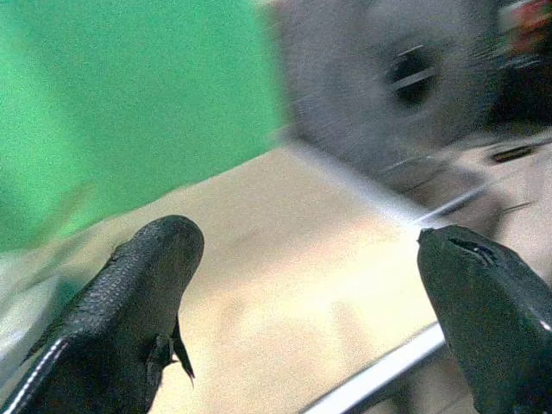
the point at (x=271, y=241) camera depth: 35.6 cm.
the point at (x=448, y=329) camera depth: 8.2 cm.
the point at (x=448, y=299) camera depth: 8.3 cm.
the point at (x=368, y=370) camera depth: 21.9 cm.
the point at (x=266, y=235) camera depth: 36.8 cm.
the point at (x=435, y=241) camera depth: 8.9 cm.
